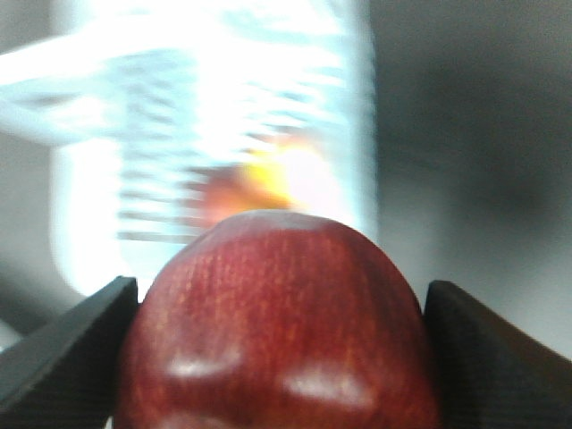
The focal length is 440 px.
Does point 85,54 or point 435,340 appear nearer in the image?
point 435,340

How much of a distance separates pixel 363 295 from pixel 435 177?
0.277 metres

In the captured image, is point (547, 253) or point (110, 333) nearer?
point (110, 333)

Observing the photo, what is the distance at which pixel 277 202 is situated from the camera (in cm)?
36.6

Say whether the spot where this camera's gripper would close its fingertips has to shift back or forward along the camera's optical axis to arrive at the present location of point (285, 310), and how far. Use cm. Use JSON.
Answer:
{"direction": "back", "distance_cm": 3.1}

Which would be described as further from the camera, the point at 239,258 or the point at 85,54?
the point at 85,54

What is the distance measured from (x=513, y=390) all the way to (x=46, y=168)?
540 millimetres

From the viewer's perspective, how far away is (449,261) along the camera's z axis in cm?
35.3

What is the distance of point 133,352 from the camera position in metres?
0.098

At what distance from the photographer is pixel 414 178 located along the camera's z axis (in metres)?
0.361

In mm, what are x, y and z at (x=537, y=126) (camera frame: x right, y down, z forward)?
(185, -56, 328)

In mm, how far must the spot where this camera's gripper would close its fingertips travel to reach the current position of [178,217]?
260

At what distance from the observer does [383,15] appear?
15.07 inches

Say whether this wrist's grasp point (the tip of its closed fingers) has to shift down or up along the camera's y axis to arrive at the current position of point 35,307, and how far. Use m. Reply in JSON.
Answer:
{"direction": "down", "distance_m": 0.092}

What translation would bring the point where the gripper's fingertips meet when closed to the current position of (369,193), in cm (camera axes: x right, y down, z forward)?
(7.2, -3.7, 25.8)

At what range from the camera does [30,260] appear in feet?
1.794

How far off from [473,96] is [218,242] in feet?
0.979

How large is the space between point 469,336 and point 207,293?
0.186 feet

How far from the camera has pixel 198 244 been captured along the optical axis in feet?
0.375

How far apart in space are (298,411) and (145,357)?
6.4 centimetres

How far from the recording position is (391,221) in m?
0.381

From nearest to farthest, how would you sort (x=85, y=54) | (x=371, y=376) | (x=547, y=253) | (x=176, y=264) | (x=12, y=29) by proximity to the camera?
(x=371, y=376) → (x=176, y=264) → (x=85, y=54) → (x=547, y=253) → (x=12, y=29)

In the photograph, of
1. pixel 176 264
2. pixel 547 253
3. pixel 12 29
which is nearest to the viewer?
pixel 176 264

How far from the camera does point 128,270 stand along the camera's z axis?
1.080ft

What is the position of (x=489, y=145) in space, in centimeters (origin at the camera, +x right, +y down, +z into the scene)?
(15.3, -4.3, 33.5)

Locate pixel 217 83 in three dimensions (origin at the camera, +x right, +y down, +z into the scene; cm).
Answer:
(-6.2, -10.8, 40.3)
